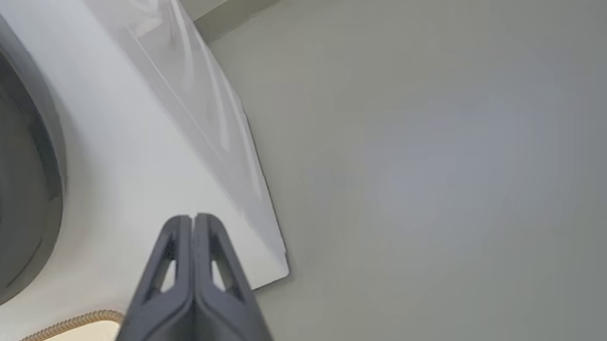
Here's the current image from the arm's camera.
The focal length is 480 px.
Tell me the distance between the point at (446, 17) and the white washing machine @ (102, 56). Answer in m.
~0.640 m

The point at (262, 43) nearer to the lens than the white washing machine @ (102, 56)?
no

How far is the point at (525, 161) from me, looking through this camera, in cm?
~59.8 cm

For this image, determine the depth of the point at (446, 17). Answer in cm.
~83.6 cm

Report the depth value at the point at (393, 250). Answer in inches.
~22.9 in

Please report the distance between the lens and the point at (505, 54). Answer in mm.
~725 mm

